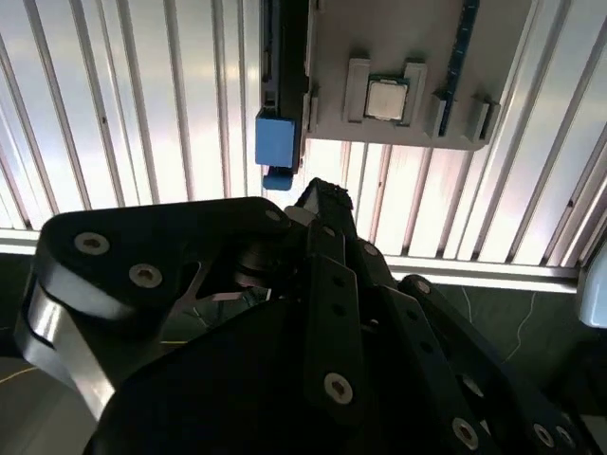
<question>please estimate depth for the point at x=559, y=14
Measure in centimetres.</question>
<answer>30.0</answer>
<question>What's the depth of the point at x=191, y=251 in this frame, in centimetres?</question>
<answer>9.0</answer>
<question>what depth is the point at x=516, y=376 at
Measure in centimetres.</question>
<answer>9.2</answer>
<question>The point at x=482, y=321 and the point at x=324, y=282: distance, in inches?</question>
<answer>67.0</answer>
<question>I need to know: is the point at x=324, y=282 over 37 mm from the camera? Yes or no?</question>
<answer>yes</answer>
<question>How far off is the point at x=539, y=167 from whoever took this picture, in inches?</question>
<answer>14.5</answer>
